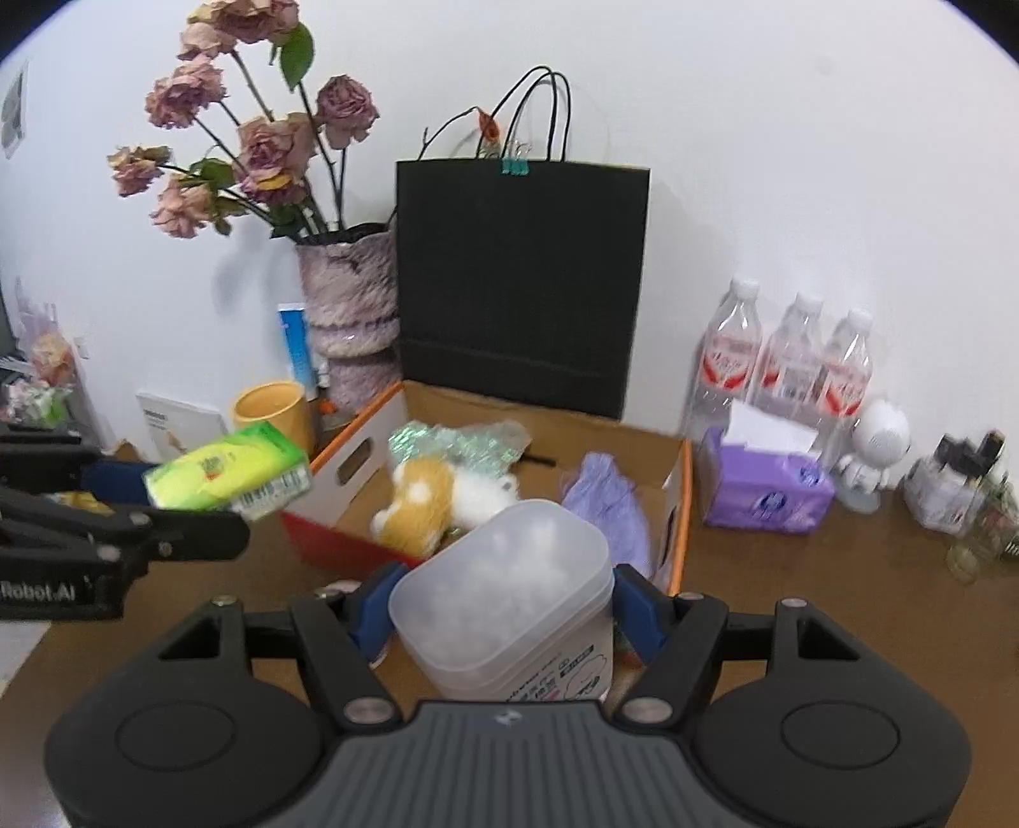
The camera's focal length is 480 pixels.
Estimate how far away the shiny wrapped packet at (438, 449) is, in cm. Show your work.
True span: about 13.9 cm
Endpoints: (388, 449), (525, 450)
Span in pixels = sqrt((525 - 388)^2 + (450 - 449)^2) = 137 px
Depth = focal length * true span / span in pixels = 480 * 13.9 / 137 = 48.7 cm
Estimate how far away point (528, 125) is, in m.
0.435
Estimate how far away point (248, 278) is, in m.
0.687
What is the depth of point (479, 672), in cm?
10.2
